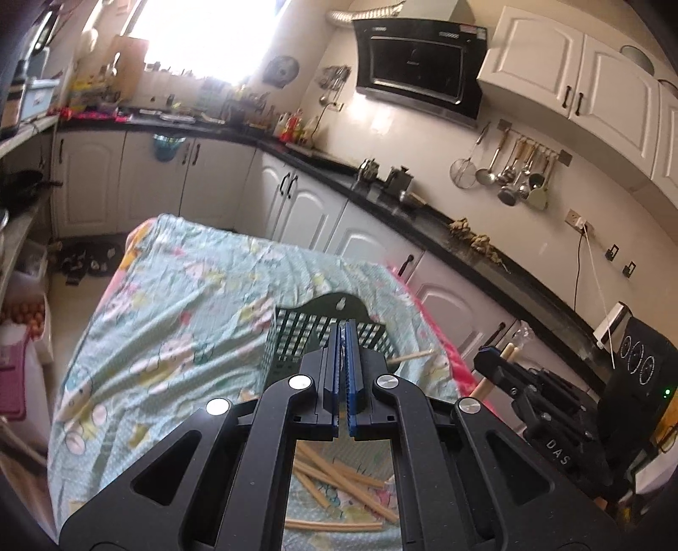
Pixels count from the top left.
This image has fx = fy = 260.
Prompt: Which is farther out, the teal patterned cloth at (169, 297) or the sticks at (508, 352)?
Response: the teal patterned cloth

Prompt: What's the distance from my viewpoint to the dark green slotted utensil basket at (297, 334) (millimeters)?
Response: 361 millimeters

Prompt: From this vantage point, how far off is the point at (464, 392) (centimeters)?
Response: 48.9 centimeters

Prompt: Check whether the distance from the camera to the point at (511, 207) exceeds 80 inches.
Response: no

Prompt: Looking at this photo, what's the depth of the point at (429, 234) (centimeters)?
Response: 86.2 centimeters

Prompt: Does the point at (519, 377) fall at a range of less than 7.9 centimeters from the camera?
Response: no

